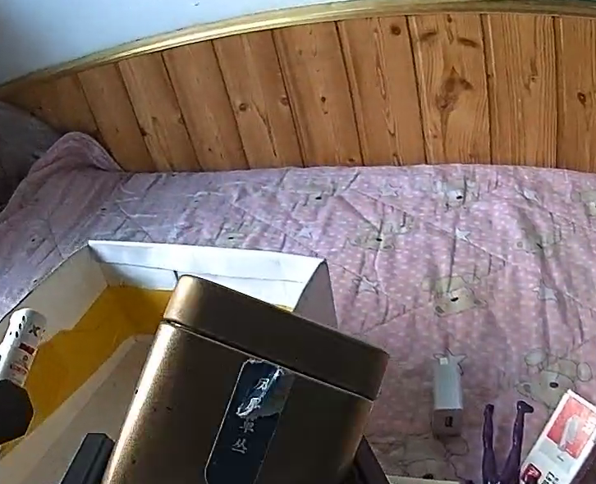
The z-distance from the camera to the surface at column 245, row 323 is 9.4 cm.
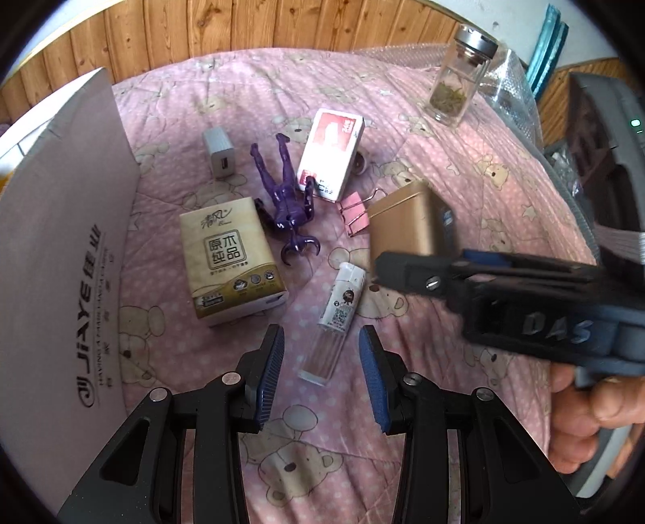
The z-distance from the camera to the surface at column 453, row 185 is 24.0 cm.
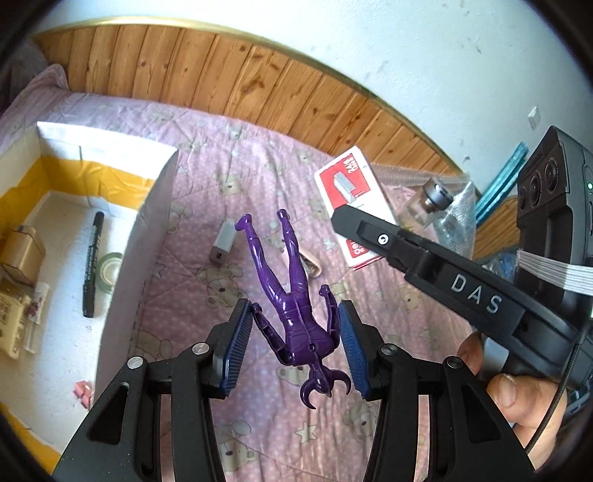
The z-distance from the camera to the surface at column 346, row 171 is 14.7 cm.
